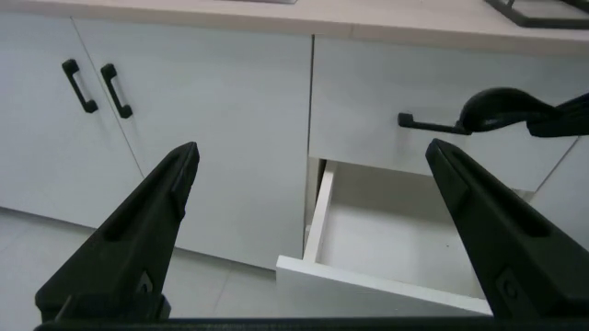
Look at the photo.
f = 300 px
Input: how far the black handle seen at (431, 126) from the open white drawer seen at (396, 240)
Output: 28.4 cm
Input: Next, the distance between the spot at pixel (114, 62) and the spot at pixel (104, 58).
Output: 1.7 cm
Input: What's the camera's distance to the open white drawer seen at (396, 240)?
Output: 62.2 cm
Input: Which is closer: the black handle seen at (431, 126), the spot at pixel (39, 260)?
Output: the black handle seen at (431, 126)
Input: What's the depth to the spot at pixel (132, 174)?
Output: 69.4 cm
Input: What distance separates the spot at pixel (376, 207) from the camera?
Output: 68.0 cm
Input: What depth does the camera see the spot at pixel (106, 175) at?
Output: 72.2 cm
